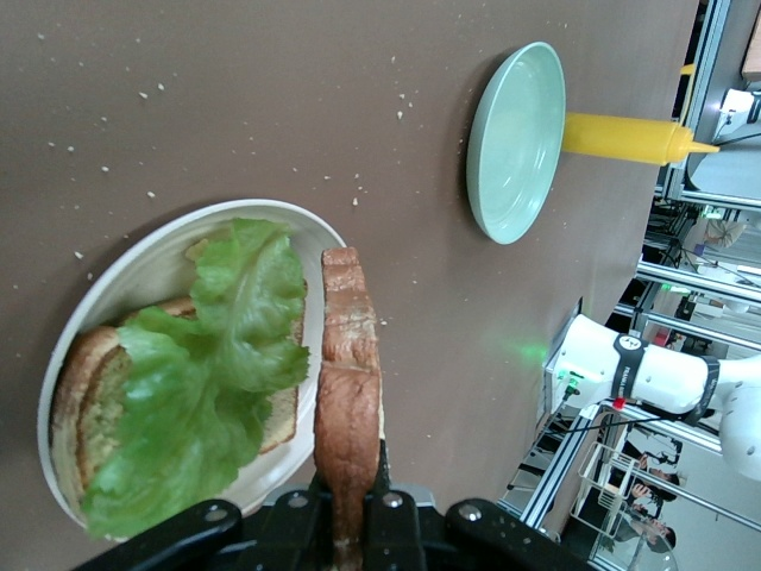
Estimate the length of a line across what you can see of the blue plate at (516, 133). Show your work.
True span ~ 18.8 cm
Opposite edges: (493, 238), (538, 42)
Apparent span = sqrt((538 - 493)**2 + (238 - 42)**2) = 201 px
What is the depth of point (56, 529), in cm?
22.8
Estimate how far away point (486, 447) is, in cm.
74.4
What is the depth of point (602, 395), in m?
0.891
